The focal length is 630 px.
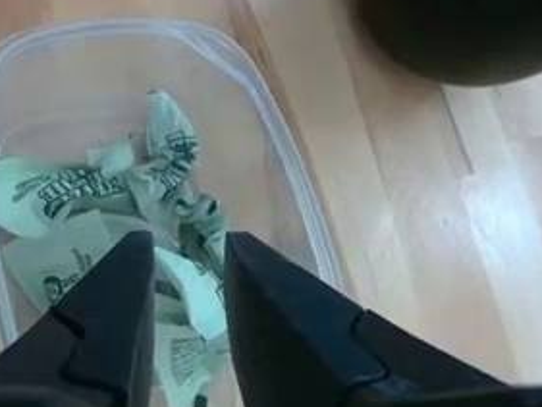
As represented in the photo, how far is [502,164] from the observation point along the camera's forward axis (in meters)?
0.328

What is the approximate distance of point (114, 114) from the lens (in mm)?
220

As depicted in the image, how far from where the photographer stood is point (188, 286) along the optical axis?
18.0 cm

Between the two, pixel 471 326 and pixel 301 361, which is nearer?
pixel 301 361

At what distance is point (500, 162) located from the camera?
1.076ft

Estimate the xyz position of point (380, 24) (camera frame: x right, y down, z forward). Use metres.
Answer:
(0.047, -0.079, 0.286)

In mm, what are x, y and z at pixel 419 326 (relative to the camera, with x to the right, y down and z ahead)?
(57, 49, 272)

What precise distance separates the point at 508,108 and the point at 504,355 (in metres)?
0.124

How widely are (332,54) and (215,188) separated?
0.092 m

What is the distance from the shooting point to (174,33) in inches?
7.61

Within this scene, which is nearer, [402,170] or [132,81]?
[132,81]

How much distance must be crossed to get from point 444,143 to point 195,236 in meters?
0.153

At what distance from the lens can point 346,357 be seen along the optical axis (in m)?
0.069

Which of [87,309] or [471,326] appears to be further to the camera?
[471,326]

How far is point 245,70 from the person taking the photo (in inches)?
7.90

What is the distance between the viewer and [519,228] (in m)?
0.322

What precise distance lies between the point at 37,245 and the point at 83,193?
0.021 m
